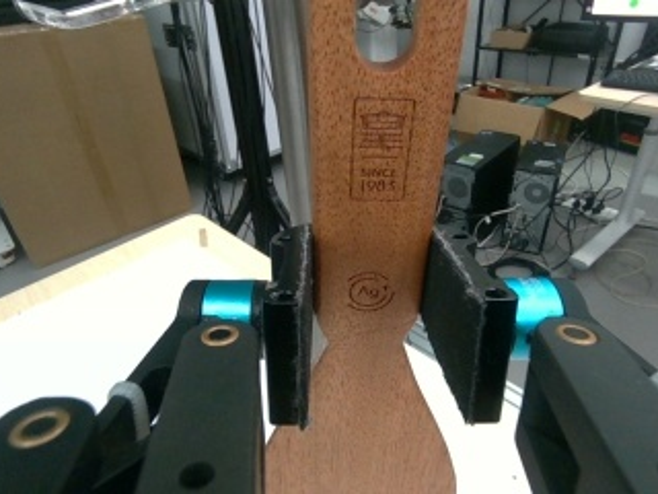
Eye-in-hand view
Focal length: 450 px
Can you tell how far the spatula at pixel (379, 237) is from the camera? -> 9.1 centimetres.
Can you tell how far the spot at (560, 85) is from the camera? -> 266.6 centimetres.
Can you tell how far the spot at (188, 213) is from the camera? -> 222.2 centimetres.
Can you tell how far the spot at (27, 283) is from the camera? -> 181.5 centimetres.
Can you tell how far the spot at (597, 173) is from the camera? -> 224.9 centimetres.
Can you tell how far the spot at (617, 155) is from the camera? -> 243.8 centimetres.
